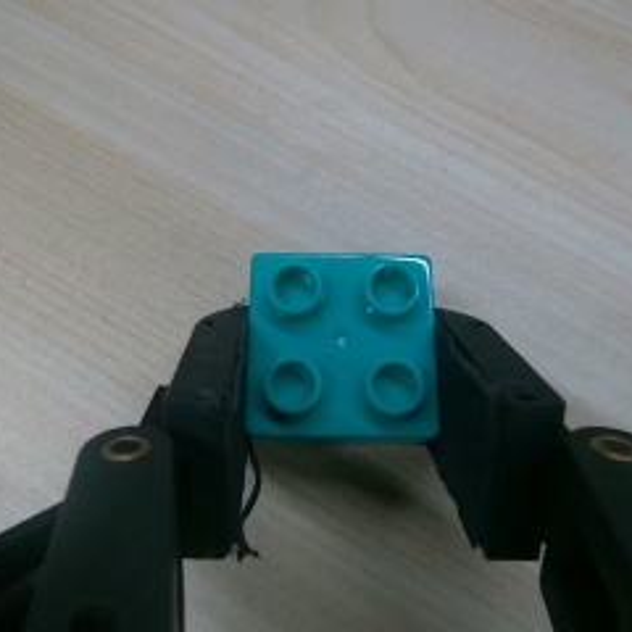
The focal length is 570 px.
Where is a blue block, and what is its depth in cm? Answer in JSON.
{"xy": [341, 362], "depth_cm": 8.7}
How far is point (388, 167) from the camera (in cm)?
12.7
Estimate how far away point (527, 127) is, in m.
0.128
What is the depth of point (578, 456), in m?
0.065
